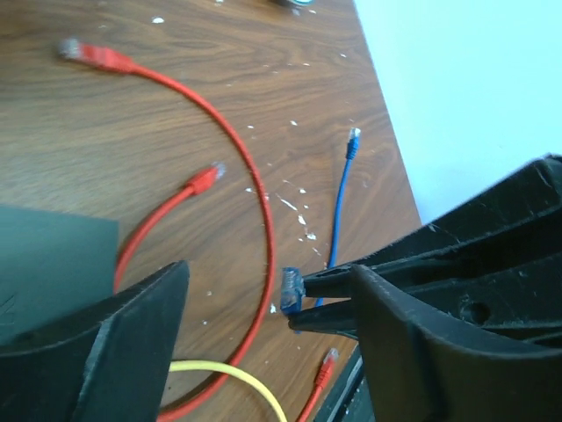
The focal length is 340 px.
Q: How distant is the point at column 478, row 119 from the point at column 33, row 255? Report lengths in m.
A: 0.75 m
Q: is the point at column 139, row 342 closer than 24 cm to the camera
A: Yes
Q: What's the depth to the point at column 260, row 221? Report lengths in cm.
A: 33 cm
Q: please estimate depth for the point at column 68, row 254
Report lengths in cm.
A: 17 cm
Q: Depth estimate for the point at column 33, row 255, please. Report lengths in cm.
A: 16 cm
